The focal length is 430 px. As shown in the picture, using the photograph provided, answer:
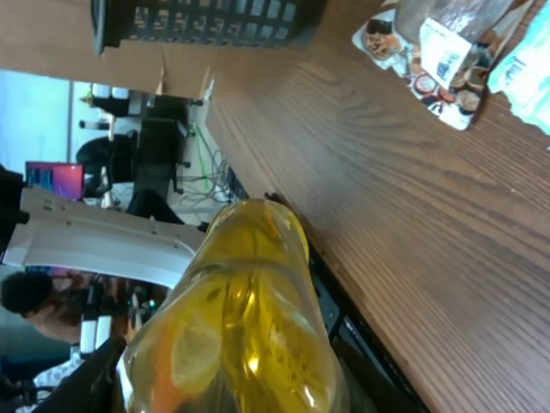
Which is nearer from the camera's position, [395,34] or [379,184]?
[395,34]

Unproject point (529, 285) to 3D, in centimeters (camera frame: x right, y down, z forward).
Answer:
(18.1, 5.6, 31.5)

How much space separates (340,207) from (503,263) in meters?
0.211

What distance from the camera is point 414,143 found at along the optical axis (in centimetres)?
41.8

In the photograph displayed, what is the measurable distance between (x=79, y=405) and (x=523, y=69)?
333mm

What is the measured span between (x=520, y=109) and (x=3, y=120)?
4430 mm

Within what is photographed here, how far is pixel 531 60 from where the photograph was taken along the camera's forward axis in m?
0.295

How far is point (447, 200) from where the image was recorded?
1.249 feet

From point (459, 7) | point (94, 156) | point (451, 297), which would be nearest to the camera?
point (459, 7)

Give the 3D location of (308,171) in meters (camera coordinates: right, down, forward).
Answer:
(0.045, -0.047, 0.582)

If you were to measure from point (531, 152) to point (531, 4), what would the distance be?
107 millimetres

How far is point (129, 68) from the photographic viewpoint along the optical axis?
0.881 meters

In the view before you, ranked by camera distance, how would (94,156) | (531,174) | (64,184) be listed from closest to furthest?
1. (531,174)
2. (64,184)
3. (94,156)

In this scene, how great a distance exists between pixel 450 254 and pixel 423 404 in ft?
0.457

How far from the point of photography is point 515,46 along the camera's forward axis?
330 millimetres

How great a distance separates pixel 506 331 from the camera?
32.8 cm

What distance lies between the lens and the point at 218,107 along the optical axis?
92.4cm

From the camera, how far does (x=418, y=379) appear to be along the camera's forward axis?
399 millimetres

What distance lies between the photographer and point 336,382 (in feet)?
0.249

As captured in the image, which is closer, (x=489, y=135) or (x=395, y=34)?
(x=489, y=135)

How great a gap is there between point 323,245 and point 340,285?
2.35 inches

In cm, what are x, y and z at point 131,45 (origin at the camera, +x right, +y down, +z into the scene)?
(-30.0, -33.7, 85.9)
